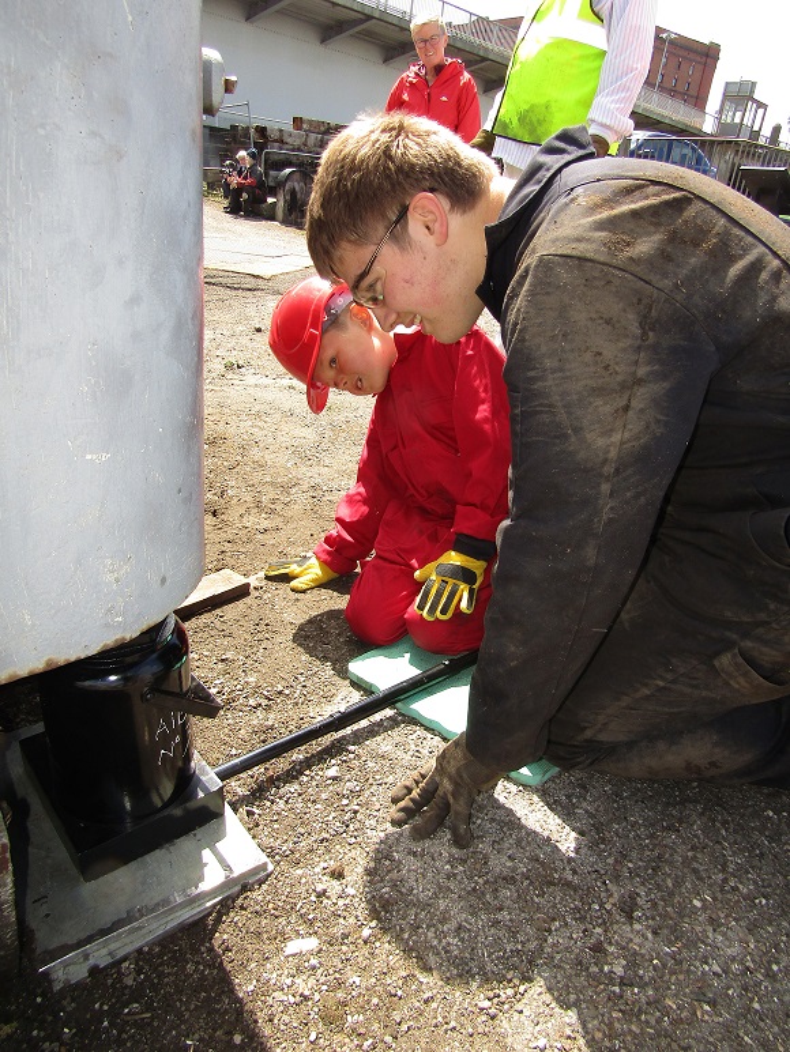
Camera-to-yellow work glove at (448, 585) range? No need to be exact.

The yellow work glove at (448, 585) is at a depth of 2.0m.

Could you work out the distance between the eyeglasses at (372, 294) and the yellow work glove at (448, 585)? No need to be exact.

Straight-line distance, the eyeglasses at (372, 294) to the yellow work glove at (448, 585): 0.7m.

Of the eyeglasses at (372, 294) and the red hard hat, which lies nearer to the camera?

When the eyeglasses at (372, 294) and the red hard hat are compared by distance to the camera, the closer is the eyeglasses.

How far from the camera would you say the wooden plank is? No need to be exact.

The depth at the wooden plank is 2.2m.

Tell me the distance between the camera and the metal rod. No need to be exact.

The estimated depth of the metal rod from the camera is 1.8m.

How far is the spot at (768, 327) from me, looking through this camera? No need to be exact.

The range from the camera to the spot at (768, 327) is 1.3m.

